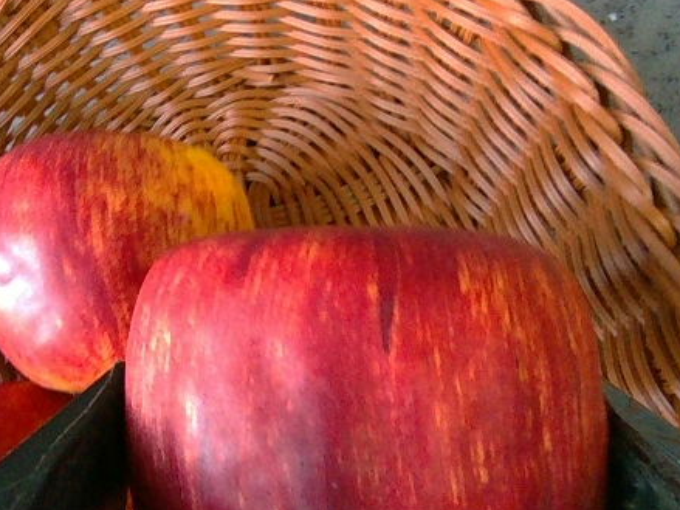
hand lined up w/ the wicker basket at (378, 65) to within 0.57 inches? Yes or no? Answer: no
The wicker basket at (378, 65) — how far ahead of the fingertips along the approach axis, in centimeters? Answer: The wicker basket at (378, 65) is 13 centimeters ahead.
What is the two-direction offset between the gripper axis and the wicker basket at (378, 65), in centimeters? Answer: Move the gripper 2 centimeters to the right and 2 centimeters up.
